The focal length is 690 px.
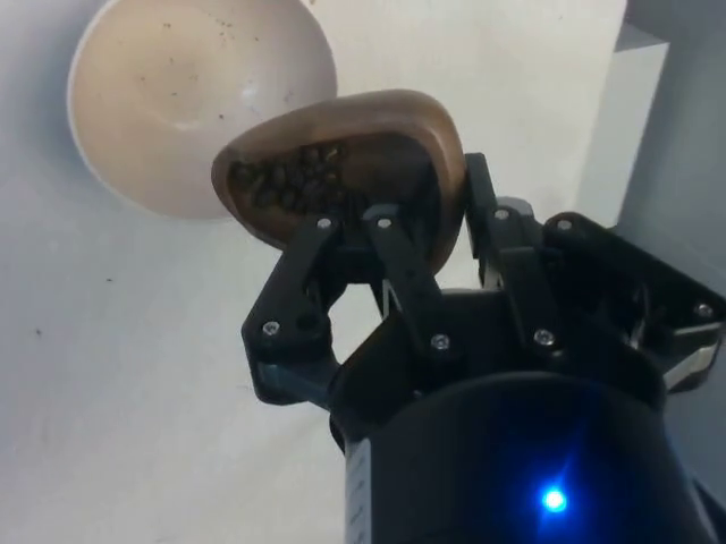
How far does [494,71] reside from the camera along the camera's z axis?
42.3 cm

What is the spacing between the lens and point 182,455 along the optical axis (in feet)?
1.670

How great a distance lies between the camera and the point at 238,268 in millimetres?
429

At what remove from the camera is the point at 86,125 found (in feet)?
0.982

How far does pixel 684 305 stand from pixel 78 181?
299mm

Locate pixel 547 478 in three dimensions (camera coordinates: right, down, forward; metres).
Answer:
(0.028, 0.030, 0.107)

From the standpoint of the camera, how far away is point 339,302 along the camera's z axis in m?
0.484

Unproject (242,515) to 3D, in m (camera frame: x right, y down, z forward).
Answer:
(-0.104, 0.195, 0.586)

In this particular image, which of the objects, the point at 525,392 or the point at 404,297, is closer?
the point at 525,392

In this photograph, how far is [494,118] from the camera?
443mm

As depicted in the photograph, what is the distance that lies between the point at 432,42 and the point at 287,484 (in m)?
0.379

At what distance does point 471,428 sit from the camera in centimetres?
11.4

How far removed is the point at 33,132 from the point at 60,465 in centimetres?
23.9

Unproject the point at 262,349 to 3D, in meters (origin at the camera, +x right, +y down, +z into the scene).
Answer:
(-0.023, 0.015, 0.153)

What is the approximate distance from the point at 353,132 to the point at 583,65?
0.303 m

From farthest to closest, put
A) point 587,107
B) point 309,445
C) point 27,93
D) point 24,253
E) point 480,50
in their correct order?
point 309,445 > point 587,107 > point 480,50 > point 24,253 > point 27,93

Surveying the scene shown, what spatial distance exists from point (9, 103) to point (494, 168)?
0.954 feet

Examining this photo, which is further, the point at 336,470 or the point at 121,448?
the point at 336,470

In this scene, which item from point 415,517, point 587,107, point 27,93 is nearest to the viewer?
point 415,517

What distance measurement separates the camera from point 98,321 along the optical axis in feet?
1.342

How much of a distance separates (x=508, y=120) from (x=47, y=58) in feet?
0.895

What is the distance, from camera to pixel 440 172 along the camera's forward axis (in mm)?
202

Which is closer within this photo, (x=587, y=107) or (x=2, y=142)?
(x=2, y=142)
